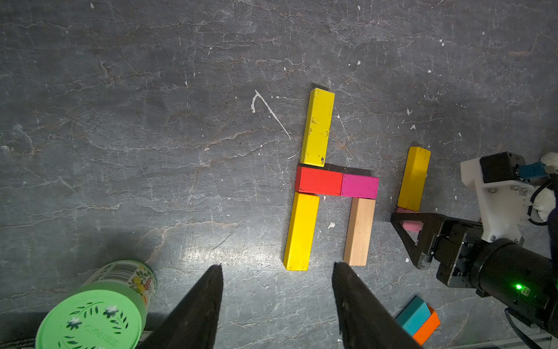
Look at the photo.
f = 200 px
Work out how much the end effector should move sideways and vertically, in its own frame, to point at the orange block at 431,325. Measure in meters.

The in-plane displacement from the gripper axis to the orange block at 431,325 amounts to 0.25 meters to the right and 0.27 meters down.

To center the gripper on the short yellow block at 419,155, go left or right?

For the short yellow block at 419,155, it's right.

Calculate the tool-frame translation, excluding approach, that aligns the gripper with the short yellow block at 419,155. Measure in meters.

The alignment correction needed for the short yellow block at 419,155 in the gripper frame is 0.21 meters to the right and 0.03 meters down.

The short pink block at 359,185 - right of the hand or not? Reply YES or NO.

YES

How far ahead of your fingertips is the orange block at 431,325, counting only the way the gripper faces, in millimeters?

Approximately 113 millimeters.

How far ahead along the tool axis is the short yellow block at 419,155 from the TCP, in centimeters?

The short yellow block at 419,155: 21 centimeters.

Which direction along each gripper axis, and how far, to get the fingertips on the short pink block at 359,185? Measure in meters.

Measured from the fingertips in the tool frame, the short pink block at 359,185 lies 0.11 meters to the right, 0.05 meters down and 0.16 meters forward.

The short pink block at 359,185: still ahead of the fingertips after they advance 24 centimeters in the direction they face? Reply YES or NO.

NO

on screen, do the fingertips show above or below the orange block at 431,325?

The fingertips appear above the orange block at 431,325 in the 2D image.

